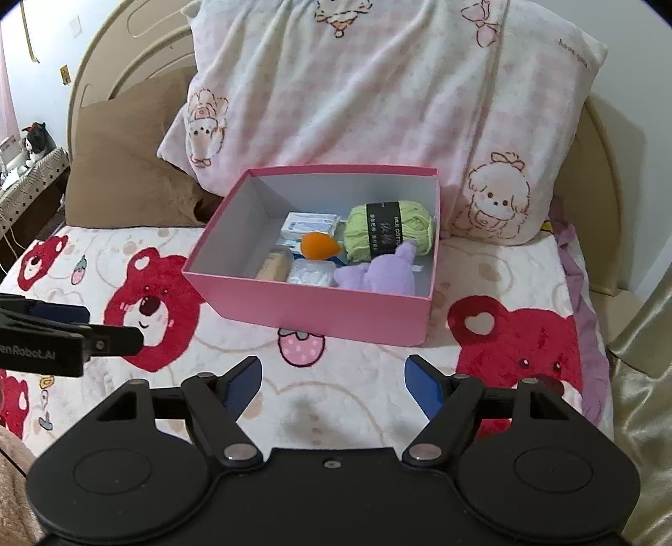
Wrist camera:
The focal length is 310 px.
Find the distance between the point at (x=373, y=376) and the camera. I need it in inches.
Answer:
13.4
Find how much deeper the point at (x=97, y=306) is than the point at (x=434, y=299) in this image. I need it in inches.
Answer:
3.1
Roughly how far is the point at (x=97, y=306) from the point at (x=431, y=250) in the actual scene (inches)?
Answer:
22.8
What is the range offset of the point at (x=177, y=93) behind the point at (x=431, y=250) (inches)?
Answer:
2.6
How far from the camera would you say the point at (x=225, y=166) is (inches)?
Answer:
18.3
How far into the scene is the point at (x=297, y=173), counting from the camera (inches)?
Answer:
16.9
Estimate the true distance between the point at (x=297, y=173) and the point at (x=434, y=299). I need it in inches.
Answer:
10.2
